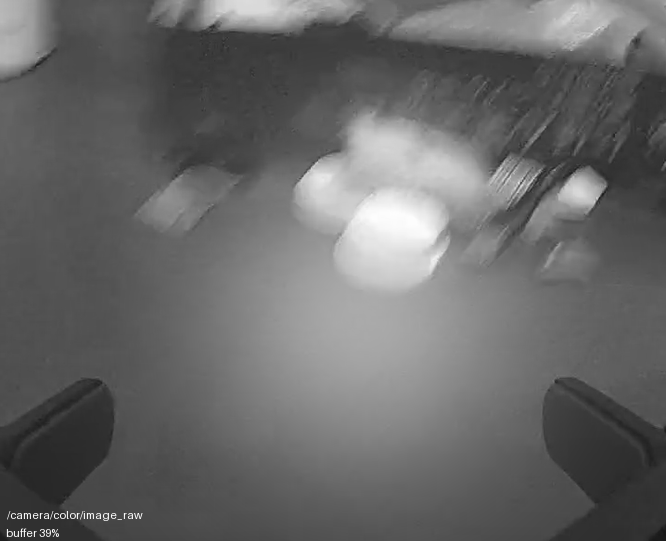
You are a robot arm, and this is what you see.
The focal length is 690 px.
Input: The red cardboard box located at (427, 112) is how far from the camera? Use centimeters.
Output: 32.1 cm
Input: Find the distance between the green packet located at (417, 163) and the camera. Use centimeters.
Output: 29.2 cm
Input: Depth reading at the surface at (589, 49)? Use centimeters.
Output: 46.8 cm
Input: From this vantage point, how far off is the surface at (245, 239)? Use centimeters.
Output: 28.4 cm
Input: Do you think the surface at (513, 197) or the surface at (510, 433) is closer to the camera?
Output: the surface at (510, 433)
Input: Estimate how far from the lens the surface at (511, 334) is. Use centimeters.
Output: 25.2 cm
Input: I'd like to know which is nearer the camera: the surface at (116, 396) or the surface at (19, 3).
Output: the surface at (116, 396)
